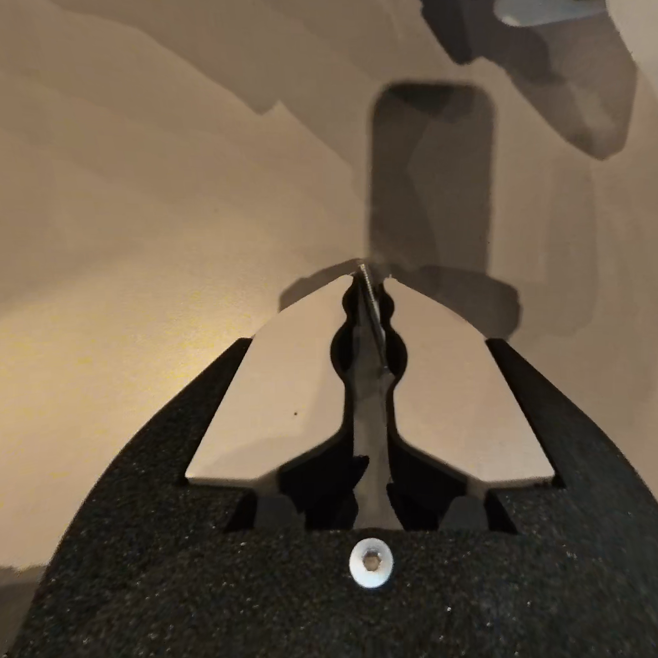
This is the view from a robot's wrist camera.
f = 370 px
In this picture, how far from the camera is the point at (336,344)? roughly 9.5 centimeters
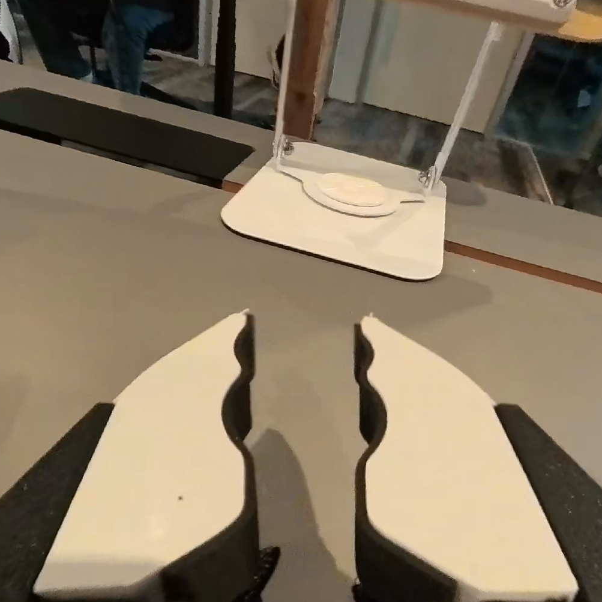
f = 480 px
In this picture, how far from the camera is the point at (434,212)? roughly 43.9 centimeters
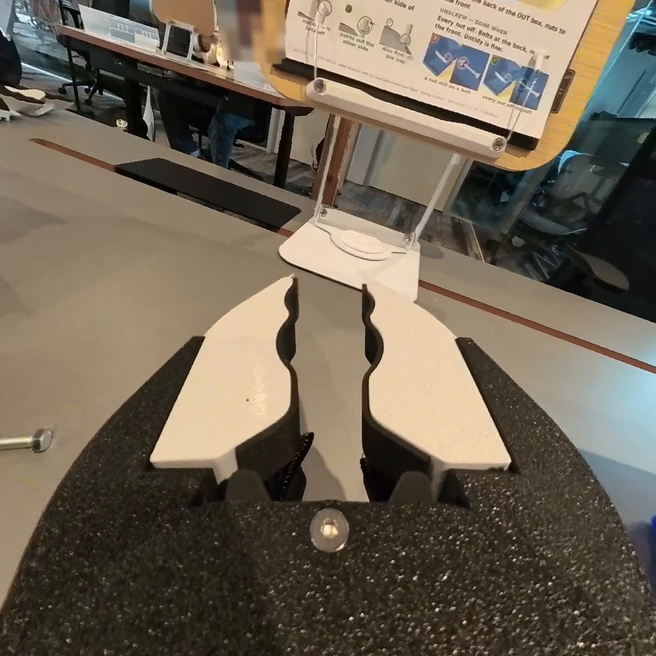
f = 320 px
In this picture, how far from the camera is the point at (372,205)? roughly 310.3 centimeters
